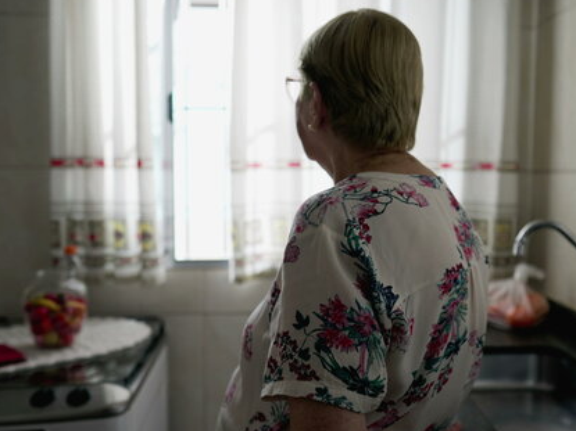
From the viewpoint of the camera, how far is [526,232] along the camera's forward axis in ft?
4.09

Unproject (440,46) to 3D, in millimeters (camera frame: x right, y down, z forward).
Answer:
(451, -500, 1731)

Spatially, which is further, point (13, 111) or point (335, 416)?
point (13, 111)

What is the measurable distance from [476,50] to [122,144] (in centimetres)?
108

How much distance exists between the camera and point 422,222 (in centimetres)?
71

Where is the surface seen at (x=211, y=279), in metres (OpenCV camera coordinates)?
(-0.24, 0.20, 1.87)

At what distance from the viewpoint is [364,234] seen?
671 mm

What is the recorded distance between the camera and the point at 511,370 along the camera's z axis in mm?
1498

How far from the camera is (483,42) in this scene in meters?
1.74

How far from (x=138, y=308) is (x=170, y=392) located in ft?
0.95

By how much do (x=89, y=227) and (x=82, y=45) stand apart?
525 millimetres

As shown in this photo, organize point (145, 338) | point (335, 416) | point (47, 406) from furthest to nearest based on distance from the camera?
1. point (145, 338)
2. point (47, 406)
3. point (335, 416)

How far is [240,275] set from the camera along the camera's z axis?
175 cm

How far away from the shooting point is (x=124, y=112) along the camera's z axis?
1.76 metres

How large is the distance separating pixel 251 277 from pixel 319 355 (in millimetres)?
1123

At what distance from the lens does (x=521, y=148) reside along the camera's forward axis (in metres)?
1.83

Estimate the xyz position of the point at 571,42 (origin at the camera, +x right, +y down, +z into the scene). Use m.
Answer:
(0.80, -0.49, 1.63)

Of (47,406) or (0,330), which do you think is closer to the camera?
(47,406)

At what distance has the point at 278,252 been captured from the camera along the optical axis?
5.86 feet

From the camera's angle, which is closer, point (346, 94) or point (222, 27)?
point (346, 94)

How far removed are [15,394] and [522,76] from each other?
1.62m

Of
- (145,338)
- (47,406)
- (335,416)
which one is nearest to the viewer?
(335,416)

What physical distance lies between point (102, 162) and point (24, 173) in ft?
0.87
